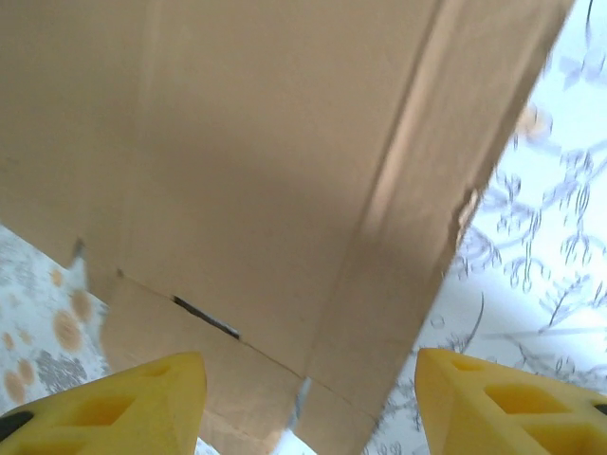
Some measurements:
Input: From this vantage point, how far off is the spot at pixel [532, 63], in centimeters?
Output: The spot at pixel [532, 63] sits about 15.2 centimeters away.
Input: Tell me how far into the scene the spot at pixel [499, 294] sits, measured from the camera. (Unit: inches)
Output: The depth is 6.8 inches.
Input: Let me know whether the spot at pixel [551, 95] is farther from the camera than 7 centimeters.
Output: yes
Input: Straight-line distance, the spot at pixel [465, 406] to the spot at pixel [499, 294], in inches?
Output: Roughly 4.8 inches.
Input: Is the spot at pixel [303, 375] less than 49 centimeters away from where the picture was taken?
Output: yes
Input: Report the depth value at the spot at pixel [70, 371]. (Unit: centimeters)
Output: I'd say 35.3 centimeters.
